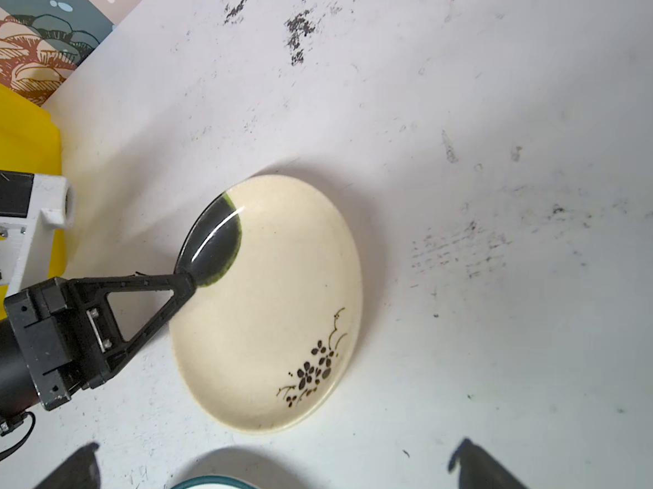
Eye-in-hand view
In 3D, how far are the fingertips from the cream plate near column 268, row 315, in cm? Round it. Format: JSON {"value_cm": 16}
